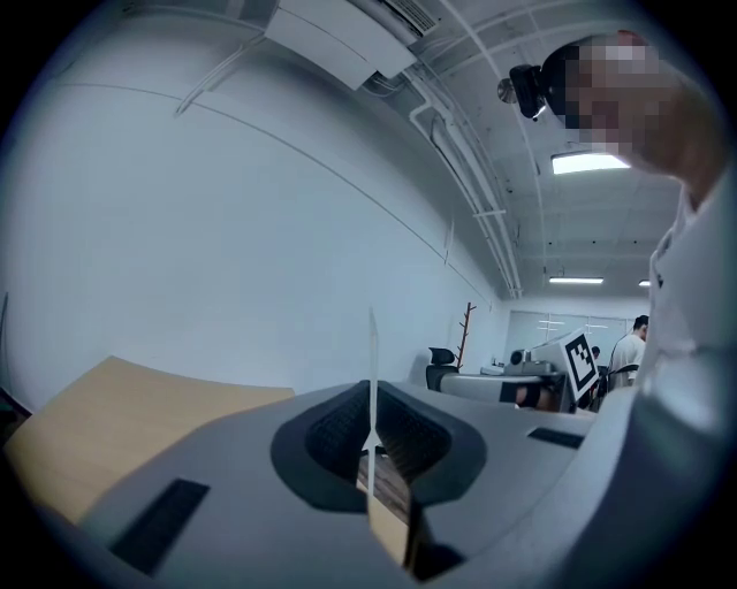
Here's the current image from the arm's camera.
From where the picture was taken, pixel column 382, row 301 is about 51.0 inches away.
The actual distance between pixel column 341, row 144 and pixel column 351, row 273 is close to 36.5 inches.
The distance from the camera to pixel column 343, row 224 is 41.3 inches.
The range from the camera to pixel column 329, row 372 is 40.6 inches.
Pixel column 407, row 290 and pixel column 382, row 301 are 11.6 inches apart.
